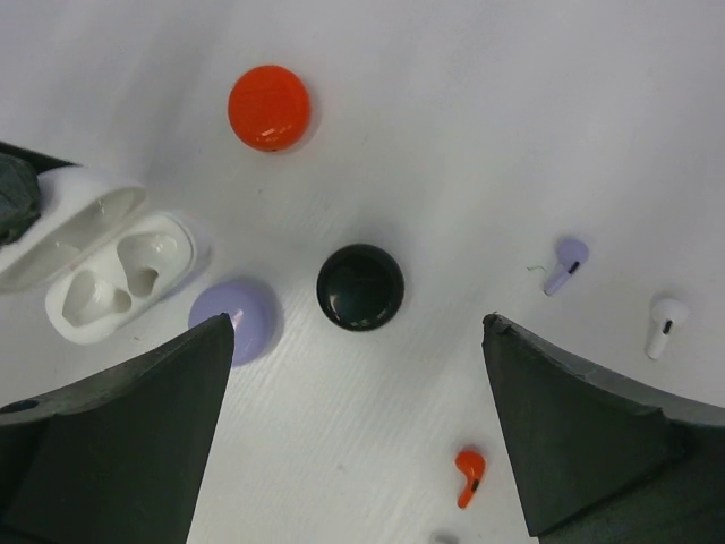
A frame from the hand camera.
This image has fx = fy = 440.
1. If I drag the black round disc straight toward the white earbud seen at <671, 312>, which way does it move in the image, right or left?
right
2. If every pixel's x is replaced by image width minus x, does the white earbud seen at <671, 312> then sit to the right or left of the black round disc?
left
3. Is the part of the white oval charging case seen at <109, 263> lost if only the left half of the frame is kept?
no
4. Was the camera aimed too far right to have the white oval charging case seen at <109, 263> centred?
yes
